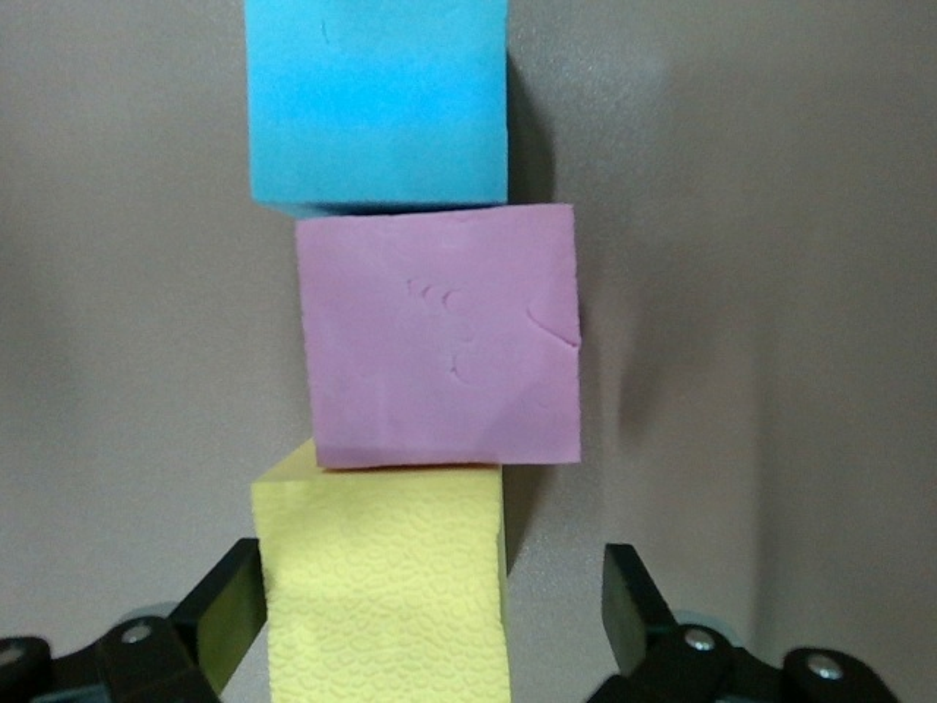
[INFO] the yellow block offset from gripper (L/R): left: 1.0cm
